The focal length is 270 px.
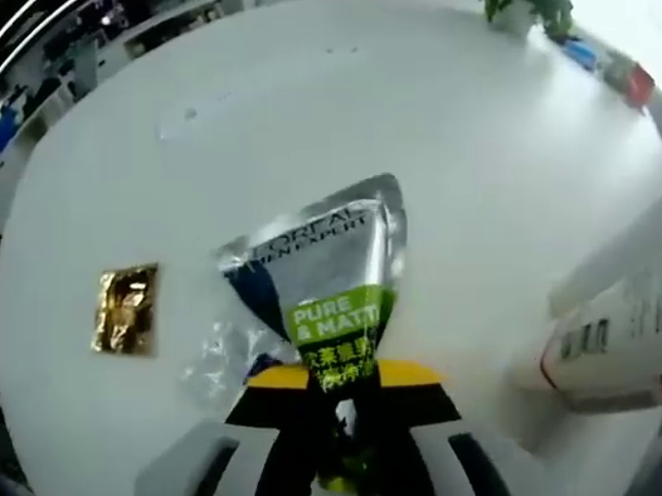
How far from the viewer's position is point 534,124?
21.3 centimetres

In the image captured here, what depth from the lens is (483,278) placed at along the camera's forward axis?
0.140 metres

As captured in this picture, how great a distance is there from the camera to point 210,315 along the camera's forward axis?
139mm

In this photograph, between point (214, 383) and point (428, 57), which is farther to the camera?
point (428, 57)

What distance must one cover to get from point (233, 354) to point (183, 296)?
1.97 inches

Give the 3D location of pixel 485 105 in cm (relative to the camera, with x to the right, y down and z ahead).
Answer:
(16.6, -15.4, 22.4)

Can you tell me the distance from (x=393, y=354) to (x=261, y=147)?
0.578ft

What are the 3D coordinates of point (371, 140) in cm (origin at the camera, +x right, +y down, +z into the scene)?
(3.2, -8.4, 19.7)

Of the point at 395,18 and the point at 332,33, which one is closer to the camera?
the point at 332,33

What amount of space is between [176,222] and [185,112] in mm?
161

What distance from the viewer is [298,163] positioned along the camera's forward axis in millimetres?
189

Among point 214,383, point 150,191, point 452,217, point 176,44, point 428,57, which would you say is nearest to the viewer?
point 214,383

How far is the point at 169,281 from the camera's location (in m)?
0.151

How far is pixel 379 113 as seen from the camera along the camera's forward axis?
213mm

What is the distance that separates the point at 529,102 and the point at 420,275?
0.302 metres

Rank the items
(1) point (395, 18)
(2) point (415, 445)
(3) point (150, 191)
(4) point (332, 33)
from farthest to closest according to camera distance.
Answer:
(1) point (395, 18), (4) point (332, 33), (3) point (150, 191), (2) point (415, 445)

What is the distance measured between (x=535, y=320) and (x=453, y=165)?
0.415ft

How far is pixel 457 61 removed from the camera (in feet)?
0.921

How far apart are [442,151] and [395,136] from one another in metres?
0.040

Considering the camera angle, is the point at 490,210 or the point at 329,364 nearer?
the point at 329,364

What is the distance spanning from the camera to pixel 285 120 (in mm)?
216

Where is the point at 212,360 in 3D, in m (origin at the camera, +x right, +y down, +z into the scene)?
(-0.065, 0.062, 0.127)

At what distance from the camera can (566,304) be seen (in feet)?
0.413
